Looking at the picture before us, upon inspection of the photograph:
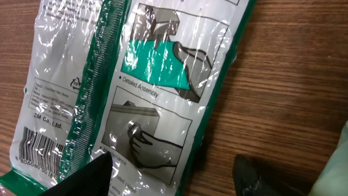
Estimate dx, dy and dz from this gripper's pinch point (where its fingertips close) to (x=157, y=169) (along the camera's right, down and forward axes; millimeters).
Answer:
(-8, 5, 3)

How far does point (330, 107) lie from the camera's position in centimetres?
8.2

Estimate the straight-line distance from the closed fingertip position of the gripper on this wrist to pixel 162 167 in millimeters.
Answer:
7

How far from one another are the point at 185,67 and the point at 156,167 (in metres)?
0.056

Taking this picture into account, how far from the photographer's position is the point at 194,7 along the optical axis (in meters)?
0.085

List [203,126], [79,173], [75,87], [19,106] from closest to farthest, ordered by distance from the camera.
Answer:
[79,173] → [203,126] → [75,87] → [19,106]

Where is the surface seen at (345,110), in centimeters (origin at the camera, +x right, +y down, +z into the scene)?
(7.9, 0.6, 8.0)

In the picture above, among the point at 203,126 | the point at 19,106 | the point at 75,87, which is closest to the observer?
the point at 203,126

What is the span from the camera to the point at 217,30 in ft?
0.271

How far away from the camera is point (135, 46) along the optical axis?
98 mm

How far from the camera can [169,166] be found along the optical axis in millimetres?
96

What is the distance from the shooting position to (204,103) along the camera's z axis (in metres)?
0.088

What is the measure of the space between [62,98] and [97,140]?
0.037 metres

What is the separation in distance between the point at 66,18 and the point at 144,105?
0.078 metres

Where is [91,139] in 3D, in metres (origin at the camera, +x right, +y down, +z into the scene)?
(-0.052, 0.027, 0.113)

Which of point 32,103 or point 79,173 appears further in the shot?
point 32,103

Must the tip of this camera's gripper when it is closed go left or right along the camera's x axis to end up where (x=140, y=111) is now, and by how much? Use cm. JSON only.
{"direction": "left", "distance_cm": 1.7}

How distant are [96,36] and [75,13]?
0.023 meters

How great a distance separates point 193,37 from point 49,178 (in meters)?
0.137

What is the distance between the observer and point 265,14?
0.088m

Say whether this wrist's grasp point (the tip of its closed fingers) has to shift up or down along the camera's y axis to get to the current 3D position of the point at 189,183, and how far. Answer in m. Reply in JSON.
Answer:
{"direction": "down", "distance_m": 0.018}

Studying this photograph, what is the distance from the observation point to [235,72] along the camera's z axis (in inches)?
3.73

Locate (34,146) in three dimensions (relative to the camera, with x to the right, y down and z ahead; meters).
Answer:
(-0.101, 0.036, 0.128)

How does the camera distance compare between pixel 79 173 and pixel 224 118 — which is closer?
pixel 79 173

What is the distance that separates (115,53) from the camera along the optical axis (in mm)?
103

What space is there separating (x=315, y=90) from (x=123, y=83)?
0.323 ft

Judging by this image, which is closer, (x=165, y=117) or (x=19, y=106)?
(x=165, y=117)
